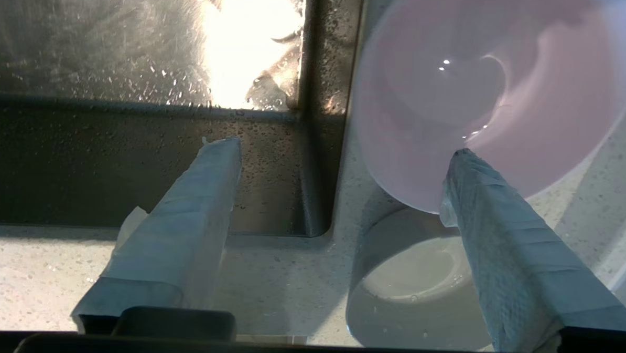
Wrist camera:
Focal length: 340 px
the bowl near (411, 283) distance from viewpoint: 282 millimeters.
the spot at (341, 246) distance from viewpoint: 256 millimeters.
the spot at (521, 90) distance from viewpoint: 197 millimeters.
